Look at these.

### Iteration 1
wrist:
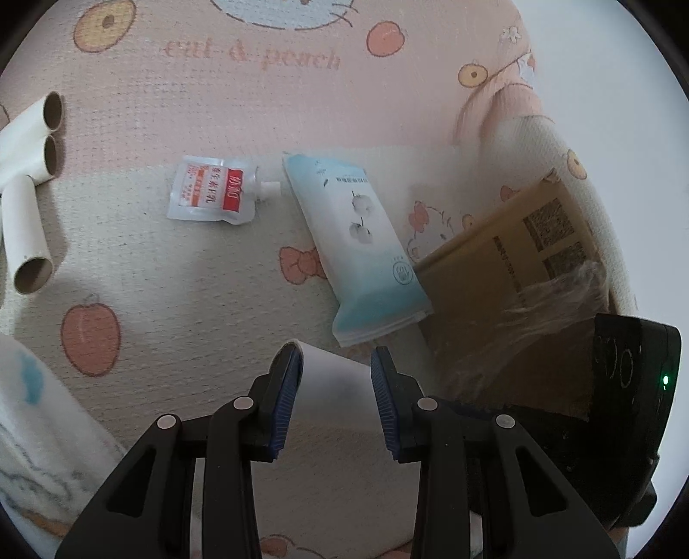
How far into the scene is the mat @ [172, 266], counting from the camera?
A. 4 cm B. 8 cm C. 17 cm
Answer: C

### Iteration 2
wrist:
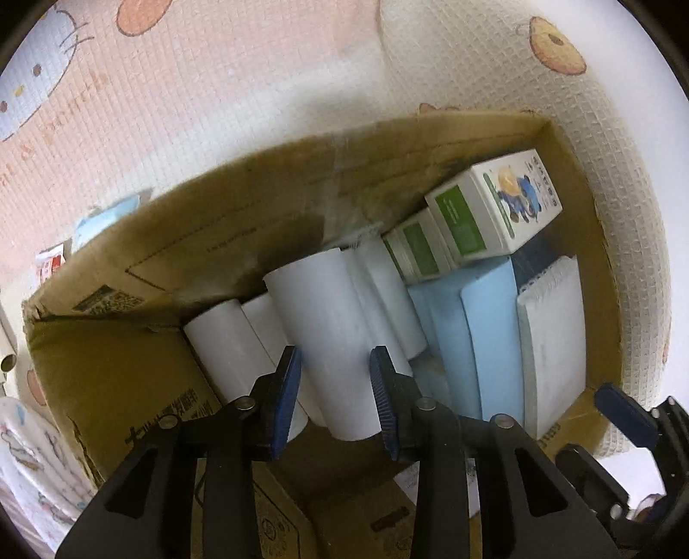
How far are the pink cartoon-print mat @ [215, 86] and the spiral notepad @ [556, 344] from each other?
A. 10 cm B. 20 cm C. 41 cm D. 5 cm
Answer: C
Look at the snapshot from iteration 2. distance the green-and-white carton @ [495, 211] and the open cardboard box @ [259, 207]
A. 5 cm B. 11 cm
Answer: B
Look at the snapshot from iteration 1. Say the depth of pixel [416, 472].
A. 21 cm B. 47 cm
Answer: A
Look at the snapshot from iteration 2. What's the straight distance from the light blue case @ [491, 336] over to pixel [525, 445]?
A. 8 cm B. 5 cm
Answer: A
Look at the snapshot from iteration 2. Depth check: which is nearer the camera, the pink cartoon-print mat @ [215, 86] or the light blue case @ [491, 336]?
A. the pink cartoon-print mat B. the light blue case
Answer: B
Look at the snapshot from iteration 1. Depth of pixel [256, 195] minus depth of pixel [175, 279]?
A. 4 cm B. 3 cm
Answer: A
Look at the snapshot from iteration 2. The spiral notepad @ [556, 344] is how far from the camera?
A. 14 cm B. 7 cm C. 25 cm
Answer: A
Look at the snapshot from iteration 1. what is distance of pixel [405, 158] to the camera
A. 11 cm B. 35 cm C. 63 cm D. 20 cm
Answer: B
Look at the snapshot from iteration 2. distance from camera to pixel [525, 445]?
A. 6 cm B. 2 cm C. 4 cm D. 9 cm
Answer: A
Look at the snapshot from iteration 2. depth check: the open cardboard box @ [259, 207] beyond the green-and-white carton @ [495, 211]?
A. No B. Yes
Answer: A
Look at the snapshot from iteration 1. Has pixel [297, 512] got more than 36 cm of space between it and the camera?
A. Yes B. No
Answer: B
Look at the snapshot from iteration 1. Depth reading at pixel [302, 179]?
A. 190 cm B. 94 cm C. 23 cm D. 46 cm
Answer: C
